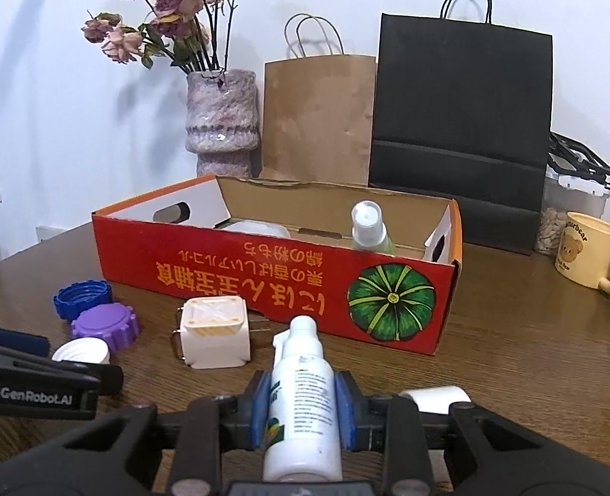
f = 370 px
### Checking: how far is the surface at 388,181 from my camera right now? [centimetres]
about 53.4 centimetres

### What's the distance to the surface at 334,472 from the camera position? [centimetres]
about 8.8 centimetres

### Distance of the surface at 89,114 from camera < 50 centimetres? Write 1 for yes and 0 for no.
0

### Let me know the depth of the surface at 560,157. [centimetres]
about 43.7 centimetres

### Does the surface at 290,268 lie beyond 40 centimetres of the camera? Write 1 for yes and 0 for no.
0

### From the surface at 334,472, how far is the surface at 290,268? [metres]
about 0.182 metres

